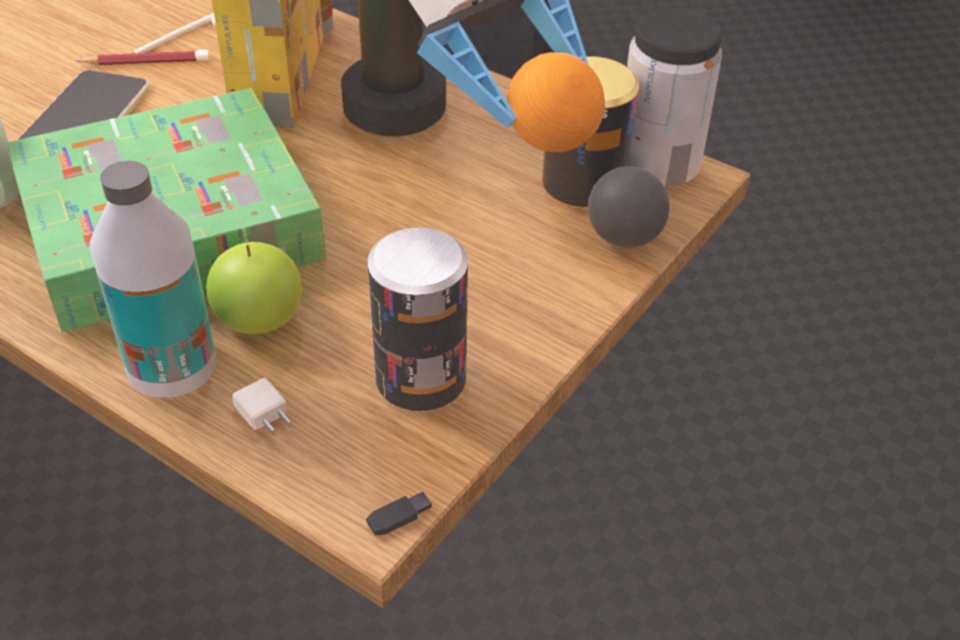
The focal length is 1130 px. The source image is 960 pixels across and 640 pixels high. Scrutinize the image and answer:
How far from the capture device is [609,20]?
2.903m

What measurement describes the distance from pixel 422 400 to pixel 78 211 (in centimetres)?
31.6

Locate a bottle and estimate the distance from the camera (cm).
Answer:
[151,286], 73.6 cm

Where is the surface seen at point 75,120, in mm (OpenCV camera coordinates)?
(-374, -184, 1041)

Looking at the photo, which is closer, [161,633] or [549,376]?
[549,376]

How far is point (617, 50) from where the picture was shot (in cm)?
279.8

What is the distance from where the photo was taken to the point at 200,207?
0.880 m

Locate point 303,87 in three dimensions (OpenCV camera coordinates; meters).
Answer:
(-0.170, -0.223, 1.082)

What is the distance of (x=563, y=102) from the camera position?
2.353ft

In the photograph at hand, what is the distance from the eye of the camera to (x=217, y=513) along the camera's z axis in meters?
1.776

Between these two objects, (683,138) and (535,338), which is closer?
(535,338)

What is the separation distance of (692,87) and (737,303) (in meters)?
1.275

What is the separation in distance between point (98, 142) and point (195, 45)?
255 millimetres

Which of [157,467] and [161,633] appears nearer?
[161,633]

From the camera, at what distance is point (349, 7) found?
2.927 metres

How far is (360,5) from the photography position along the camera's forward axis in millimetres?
989

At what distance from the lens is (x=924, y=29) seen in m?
2.900

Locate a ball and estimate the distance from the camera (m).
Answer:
(628, 207), 0.890 m

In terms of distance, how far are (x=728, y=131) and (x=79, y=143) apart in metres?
1.872
